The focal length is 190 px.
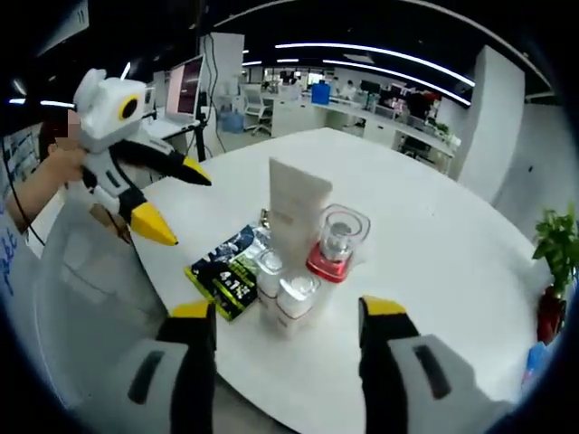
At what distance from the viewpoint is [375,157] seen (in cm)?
75.0

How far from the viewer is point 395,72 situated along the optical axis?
3.22 metres

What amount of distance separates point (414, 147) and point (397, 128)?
38.82 inches

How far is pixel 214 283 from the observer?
25.3cm

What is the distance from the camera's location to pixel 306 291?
0.14 metres

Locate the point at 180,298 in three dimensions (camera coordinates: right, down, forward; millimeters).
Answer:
(-157, 121, 225)

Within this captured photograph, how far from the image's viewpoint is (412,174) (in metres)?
0.66

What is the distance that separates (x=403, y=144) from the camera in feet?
8.36

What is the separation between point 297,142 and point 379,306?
0.79 meters

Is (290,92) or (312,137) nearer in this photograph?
(312,137)

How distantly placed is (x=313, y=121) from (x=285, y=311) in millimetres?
2775

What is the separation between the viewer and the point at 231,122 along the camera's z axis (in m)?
3.12

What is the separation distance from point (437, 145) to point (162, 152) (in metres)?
2.72

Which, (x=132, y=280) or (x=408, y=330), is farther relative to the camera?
(x=132, y=280)

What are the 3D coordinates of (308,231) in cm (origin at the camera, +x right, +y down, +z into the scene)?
(1.7, 1.3, 15.6)

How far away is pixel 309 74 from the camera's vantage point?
425.9cm

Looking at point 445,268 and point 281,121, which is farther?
point 281,121
